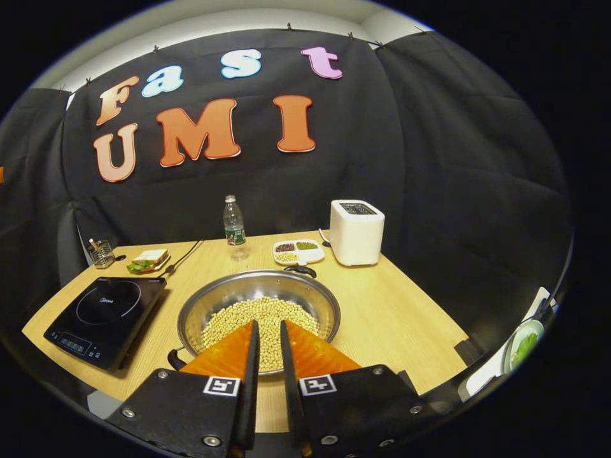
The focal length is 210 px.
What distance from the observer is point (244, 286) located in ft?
1.255

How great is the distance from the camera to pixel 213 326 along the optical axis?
0.314 metres

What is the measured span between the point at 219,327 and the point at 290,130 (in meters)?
0.787

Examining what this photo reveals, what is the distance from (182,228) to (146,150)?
0.443 meters

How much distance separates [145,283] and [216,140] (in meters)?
0.643

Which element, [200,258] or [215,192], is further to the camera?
[215,192]

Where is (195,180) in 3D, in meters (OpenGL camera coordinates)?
(-0.438, 0.231, -0.719)

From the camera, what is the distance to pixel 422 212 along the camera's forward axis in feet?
2.725

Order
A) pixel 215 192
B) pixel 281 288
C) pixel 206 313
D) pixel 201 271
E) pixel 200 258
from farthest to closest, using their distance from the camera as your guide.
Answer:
pixel 215 192 > pixel 200 258 > pixel 201 271 > pixel 281 288 > pixel 206 313

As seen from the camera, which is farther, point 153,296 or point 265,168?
point 265,168

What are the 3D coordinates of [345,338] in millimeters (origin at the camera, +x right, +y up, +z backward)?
(78, -211, -301)

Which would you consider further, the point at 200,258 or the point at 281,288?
the point at 200,258

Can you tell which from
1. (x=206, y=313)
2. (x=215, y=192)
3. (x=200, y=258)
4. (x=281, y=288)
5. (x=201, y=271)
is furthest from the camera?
(x=215, y=192)

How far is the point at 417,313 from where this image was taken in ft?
1.122

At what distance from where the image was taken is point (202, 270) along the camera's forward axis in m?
0.525

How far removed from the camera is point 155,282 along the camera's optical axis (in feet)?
1.224

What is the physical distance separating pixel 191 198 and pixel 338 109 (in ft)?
2.514

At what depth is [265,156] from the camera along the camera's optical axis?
749mm

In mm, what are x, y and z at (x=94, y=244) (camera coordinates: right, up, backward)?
(-696, -55, -403)

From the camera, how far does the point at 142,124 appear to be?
0.558 metres

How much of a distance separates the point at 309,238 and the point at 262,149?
434 mm

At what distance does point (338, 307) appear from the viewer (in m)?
0.304

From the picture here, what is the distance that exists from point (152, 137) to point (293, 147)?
610 millimetres
